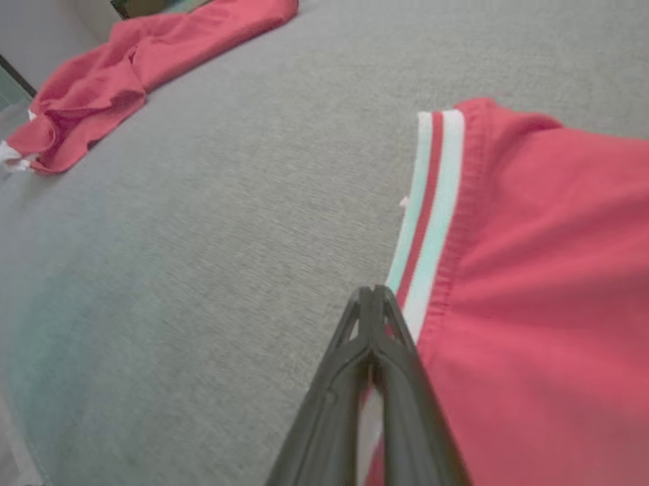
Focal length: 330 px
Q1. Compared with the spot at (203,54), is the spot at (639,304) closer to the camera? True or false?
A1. true

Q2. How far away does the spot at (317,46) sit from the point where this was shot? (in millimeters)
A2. 273 millimetres

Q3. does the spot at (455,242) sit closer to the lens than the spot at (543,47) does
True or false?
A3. true

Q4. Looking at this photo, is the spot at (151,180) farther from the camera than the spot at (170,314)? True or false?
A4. true

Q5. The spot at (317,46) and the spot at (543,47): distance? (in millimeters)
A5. 167 millimetres

